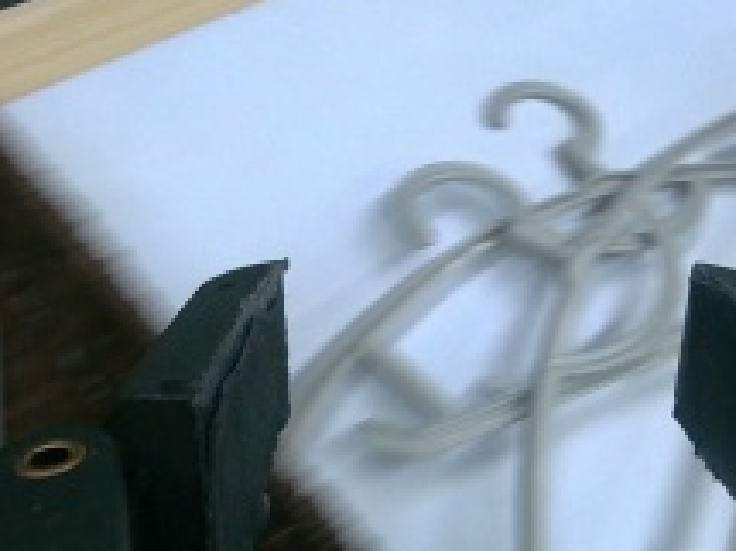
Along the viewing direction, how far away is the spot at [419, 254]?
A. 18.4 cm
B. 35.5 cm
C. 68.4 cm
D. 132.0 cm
B. 35.5 cm
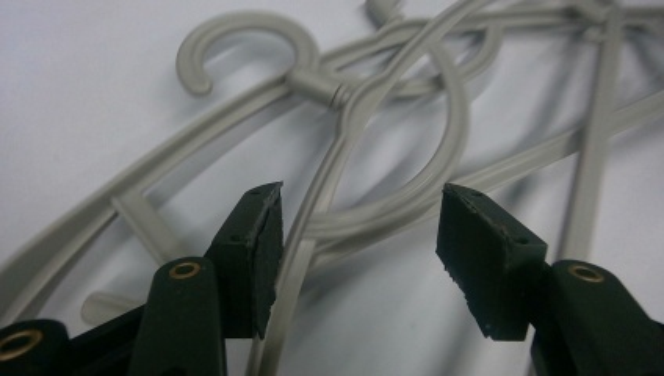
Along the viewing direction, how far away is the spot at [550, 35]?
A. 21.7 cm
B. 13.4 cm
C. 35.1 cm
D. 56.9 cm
A. 21.7 cm
